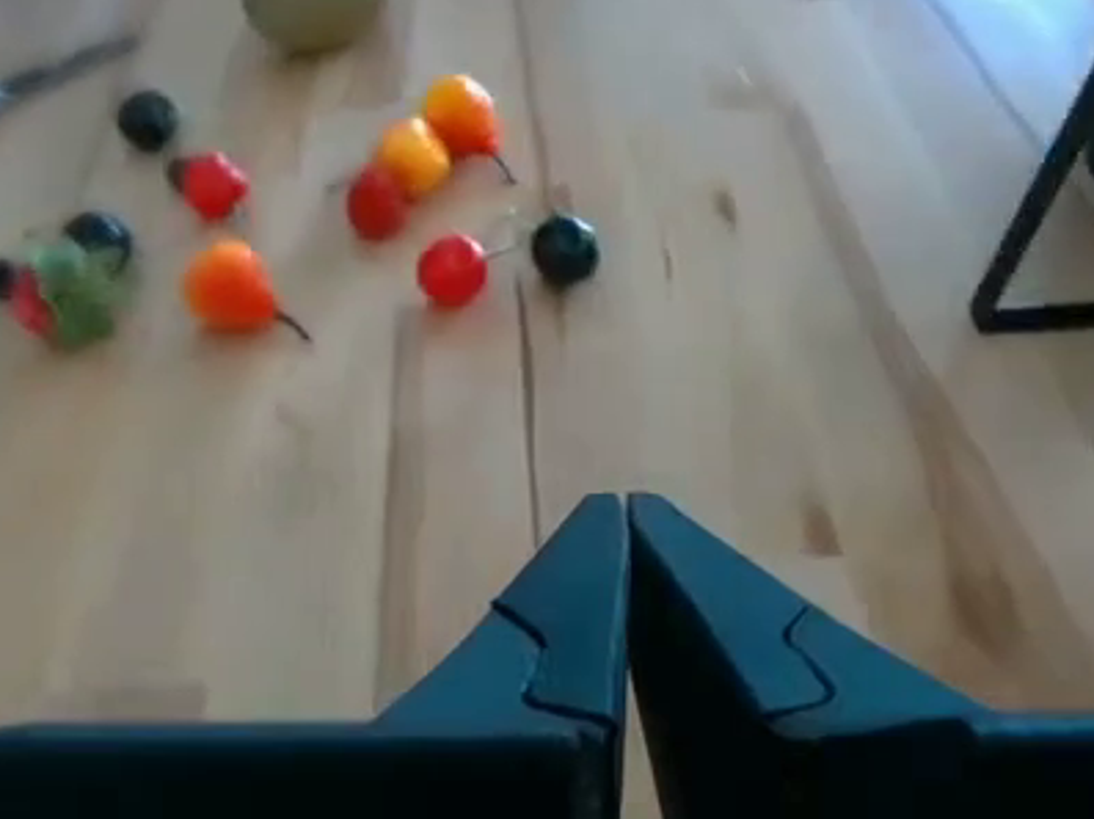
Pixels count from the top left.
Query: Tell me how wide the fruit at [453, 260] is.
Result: I'd estimate 24 millimeters.
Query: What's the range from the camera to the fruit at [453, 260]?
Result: That's 308 millimeters.
